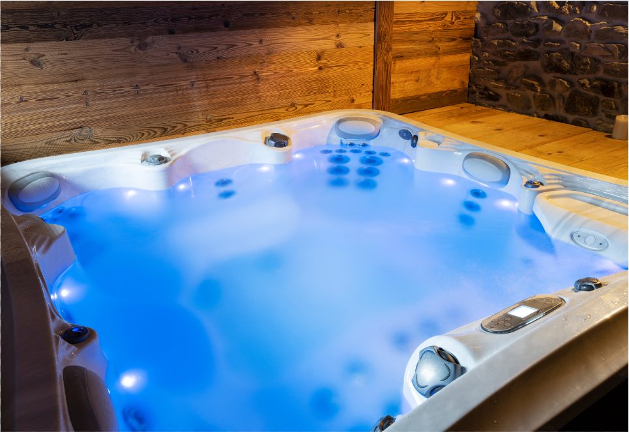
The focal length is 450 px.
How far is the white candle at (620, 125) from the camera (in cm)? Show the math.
Edges: (621, 114), (619, 140)
Actual size ≈ 14.4 cm
Size in the image = √((621 − 619)² + (140 − 114)²) = 26 px
Distance from the camera = focal length × actual size / size in the image = 450 × 14.4 / 26 = 249.2 cm
